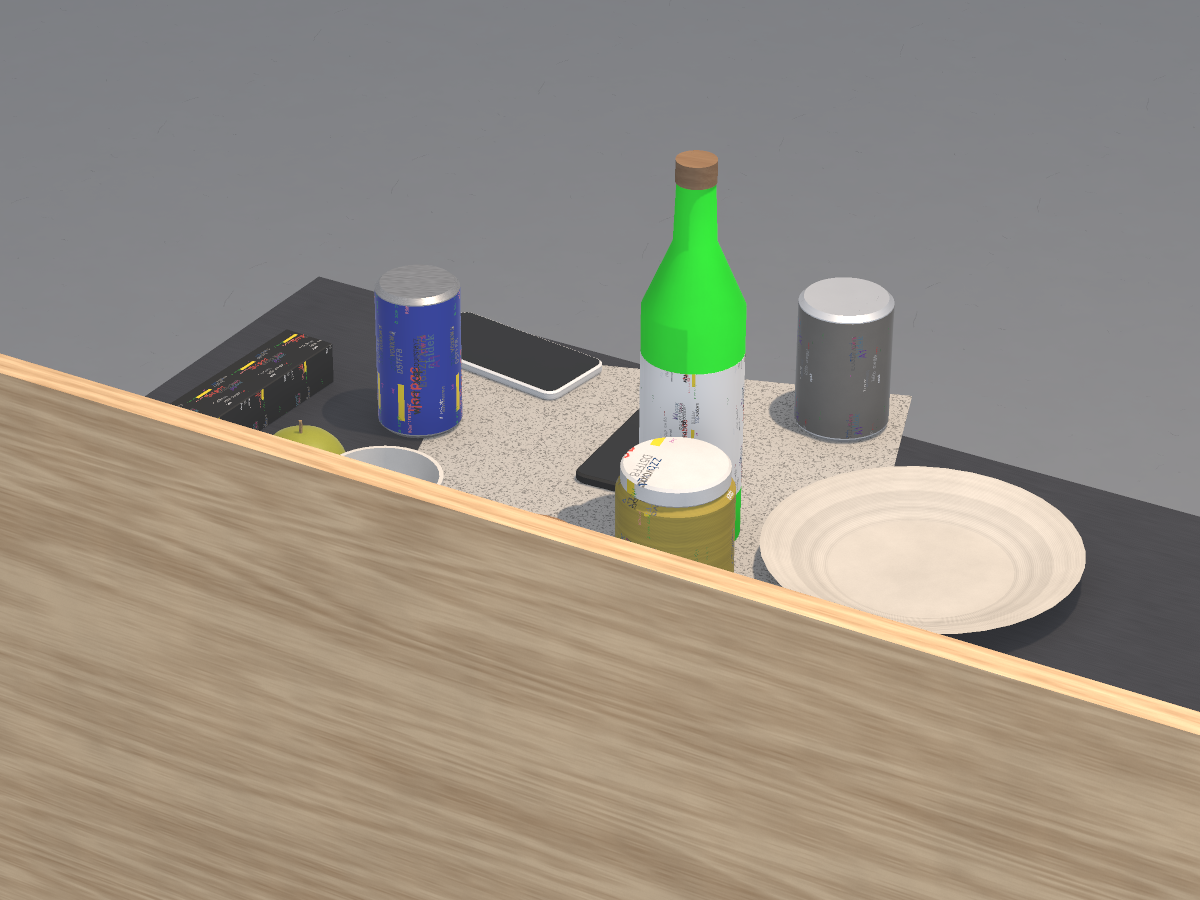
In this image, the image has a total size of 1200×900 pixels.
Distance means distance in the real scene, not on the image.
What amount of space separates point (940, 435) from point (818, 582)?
156.0 centimetres

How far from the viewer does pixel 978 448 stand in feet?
12.975

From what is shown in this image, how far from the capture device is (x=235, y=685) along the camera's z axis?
2.076 meters

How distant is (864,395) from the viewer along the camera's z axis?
2.620 m

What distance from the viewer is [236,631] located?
6.741 ft

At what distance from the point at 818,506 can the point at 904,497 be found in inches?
2.72

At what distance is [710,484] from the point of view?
237.7cm

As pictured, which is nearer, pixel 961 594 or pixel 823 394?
pixel 961 594

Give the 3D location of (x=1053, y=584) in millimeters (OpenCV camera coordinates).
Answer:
(324, 96, 2429)

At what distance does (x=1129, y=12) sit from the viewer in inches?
201.68

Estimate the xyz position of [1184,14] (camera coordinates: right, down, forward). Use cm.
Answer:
(88.1, -65.6, 511.7)

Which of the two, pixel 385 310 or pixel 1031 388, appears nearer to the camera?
pixel 385 310

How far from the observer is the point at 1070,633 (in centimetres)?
240.3

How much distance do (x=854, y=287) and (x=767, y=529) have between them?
0.247 metres

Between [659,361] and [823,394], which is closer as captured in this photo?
[659,361]

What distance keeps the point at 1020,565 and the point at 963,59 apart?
101.77 inches

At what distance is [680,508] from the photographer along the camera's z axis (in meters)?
2.378
